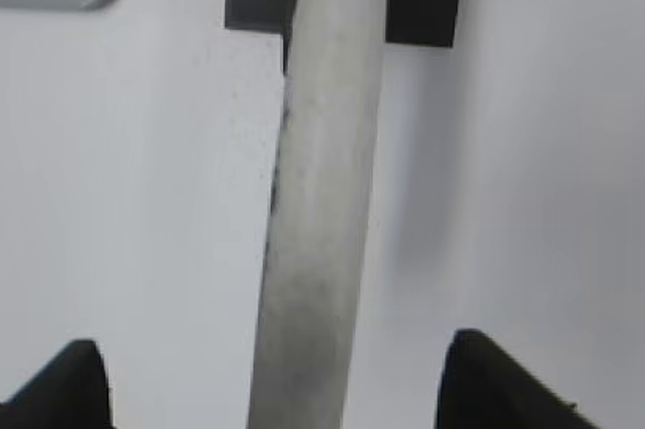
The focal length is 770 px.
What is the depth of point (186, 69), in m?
0.275
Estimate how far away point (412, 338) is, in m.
0.302
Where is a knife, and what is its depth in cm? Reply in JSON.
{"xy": [312, 252], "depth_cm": 14.0}
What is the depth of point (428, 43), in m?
0.264
